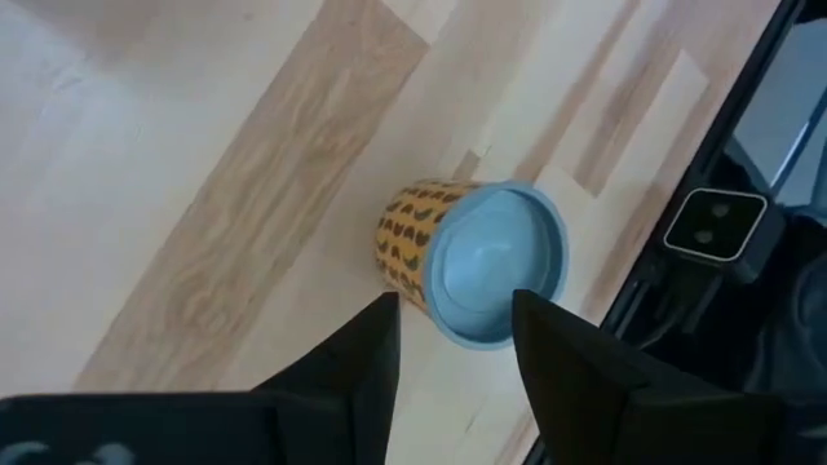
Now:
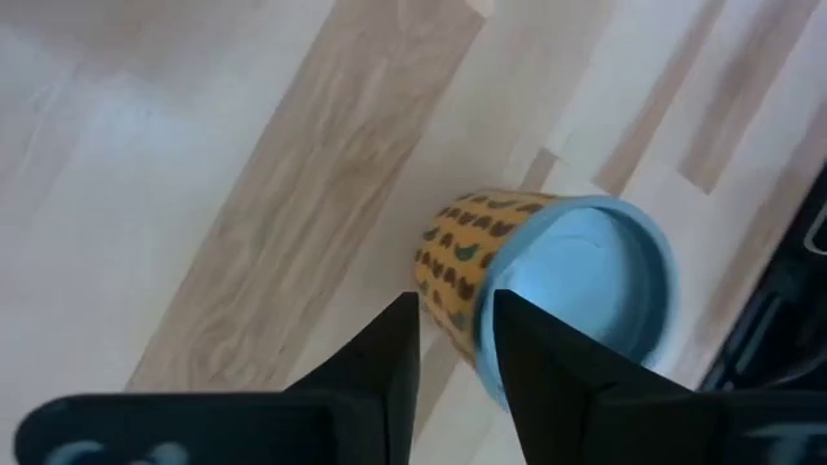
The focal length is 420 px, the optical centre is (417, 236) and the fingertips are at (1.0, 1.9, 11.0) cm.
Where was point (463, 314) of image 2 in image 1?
[417, 261]
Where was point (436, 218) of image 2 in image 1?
[396, 196]
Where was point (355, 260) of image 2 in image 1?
[319, 227]
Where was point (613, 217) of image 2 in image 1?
[525, 199]
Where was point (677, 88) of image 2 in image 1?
[575, 111]
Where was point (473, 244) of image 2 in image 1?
[427, 212]
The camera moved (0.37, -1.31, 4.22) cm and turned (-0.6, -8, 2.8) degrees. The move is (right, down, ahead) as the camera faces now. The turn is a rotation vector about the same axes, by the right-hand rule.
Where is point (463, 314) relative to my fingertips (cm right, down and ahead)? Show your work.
Match in image 1: (417, 261)
Lens distortion: small
Without the rotation = (417, 261) rotated by (0.6, 8, -2.8) degrees = (477, 255)
Shift in y = 255 - 314 = -59 px
Pixels from centre = 255 - 236 = 19 px
Depth = (focal length * move down - pixels from centre * move ahead) / shift = (420 * (-1.31) - 19 * 4.22) / (-59) = (-550.2 - 80.18) / (-59) = -630.38 / (-59) = 10.7 cm
Right of the camera = (x - centre x) * depth / focal length = (463 - 417) * 10.7 / 420 = 1.2 cm
Down from the camera = (y - centre y) * depth / focal length = (314 - 236) * 10.7 / 420 = 2.0 cm
From the fingertips = (right, down, depth) - fingertips = (1.2, 2.0, 10.7) - (1.0, 1.9, 11.0) = (0.2, 0.1, -0.3) cm
Would the fingertips close on that exact spot? yes
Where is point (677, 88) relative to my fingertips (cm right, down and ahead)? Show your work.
Match in image 1: (575, 111)
Lens distortion: small, but the parallax is too slight for a reliable depth
Depth by eye ≈ 19.5 cm
Right of the camera ≈ 12.2 cm
Down from the camera ≈ -7.0 cm
From the fingertips = (right, down, depth) - fingertips = (12.2, -7.0, 19.5) - (1.0, 1.9, 11.0) = (11.2, -8.9, 8.5) cm
Would the fingertips close on that exact spot? no
